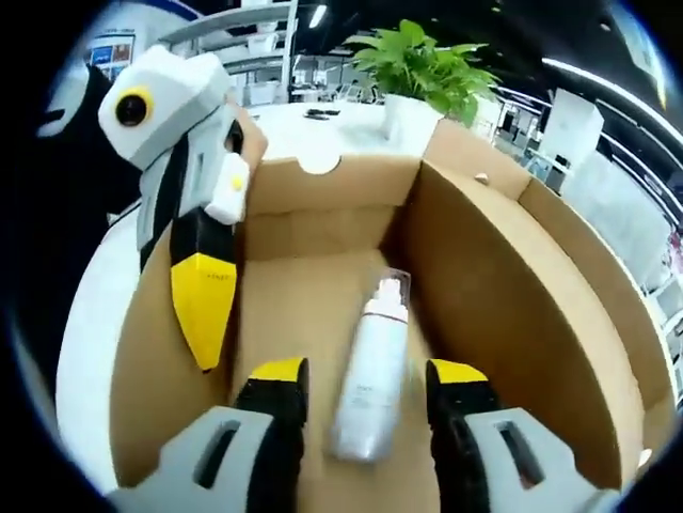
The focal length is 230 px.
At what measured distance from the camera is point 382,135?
0.558 m

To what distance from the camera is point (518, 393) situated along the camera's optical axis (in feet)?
0.239

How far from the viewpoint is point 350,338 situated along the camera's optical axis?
0.468ft

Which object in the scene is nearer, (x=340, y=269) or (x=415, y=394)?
(x=415, y=394)

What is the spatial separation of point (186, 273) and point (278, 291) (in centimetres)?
9.3

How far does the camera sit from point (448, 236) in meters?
0.132

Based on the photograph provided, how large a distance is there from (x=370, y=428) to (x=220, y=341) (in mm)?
76

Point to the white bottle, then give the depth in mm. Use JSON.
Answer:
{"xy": [371, 374], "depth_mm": 94}

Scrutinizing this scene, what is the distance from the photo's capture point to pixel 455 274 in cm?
12.7

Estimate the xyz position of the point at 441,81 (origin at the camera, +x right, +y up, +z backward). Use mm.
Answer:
(186, 399, -354)

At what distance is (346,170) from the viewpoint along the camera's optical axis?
0.472 ft

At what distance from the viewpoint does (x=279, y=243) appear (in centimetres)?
17.5

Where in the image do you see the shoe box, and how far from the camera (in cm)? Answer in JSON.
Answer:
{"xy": [512, 310], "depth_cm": 8.4}

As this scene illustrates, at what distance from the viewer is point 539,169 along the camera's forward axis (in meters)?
2.436

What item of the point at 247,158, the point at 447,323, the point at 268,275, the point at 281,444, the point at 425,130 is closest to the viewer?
the point at 281,444

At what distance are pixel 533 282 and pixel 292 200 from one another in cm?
15.1

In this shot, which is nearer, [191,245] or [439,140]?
[191,245]

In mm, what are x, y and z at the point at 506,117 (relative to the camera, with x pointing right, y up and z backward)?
(3544, 3436, -3637)

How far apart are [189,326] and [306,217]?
0.376 feet
